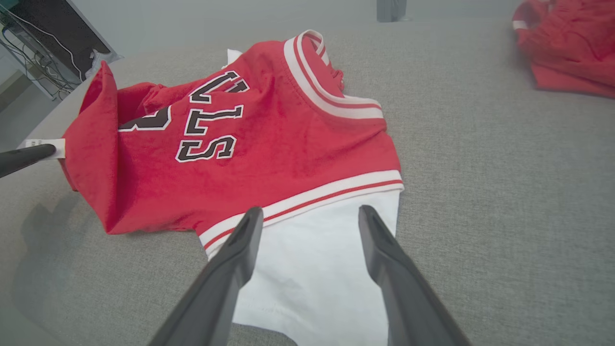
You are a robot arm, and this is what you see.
- distance from the point at column 290, row 84 to the point at column 348, row 266? Measure in m.
- Roughly 0.162 m.
- i need the depth for the point at column 290, row 84
Measure in m.
- Roughly 0.212 m.
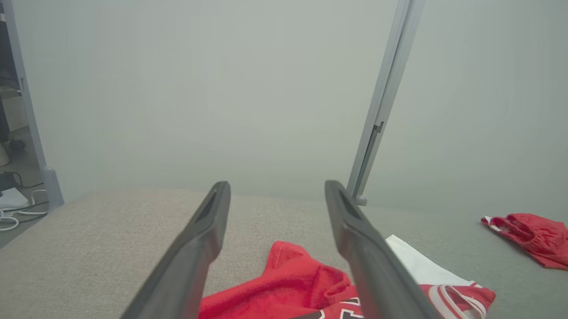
- distance from the point at column 527, row 211 to the point at column 251, row 90? Measure in m.
- Roughly 1.116 m.
- i need the depth for the point at column 448, row 306
Measure in m.
- Roughly 0.222 m.
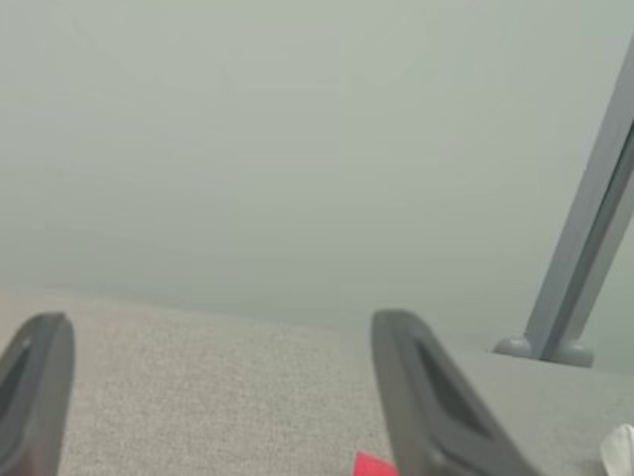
- distance from the point at column 48, row 335 to the point at column 120, row 11? Measure in m.
- Roughly 0.648 m.
- i need the depth for the point at column 123, row 311
Measure in m.
- Roughly 0.482 m.
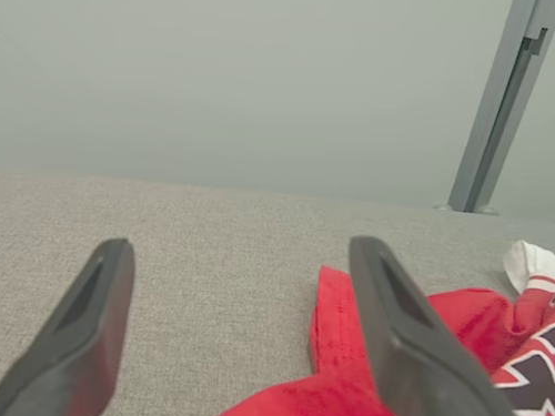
- distance from the point at column 47, row 43 to the point at column 179, row 246? Measure in m.
- Roughly 0.462 m.
- i need the depth for the point at column 97, row 194
Measure in m.
- Roughly 0.440 m.
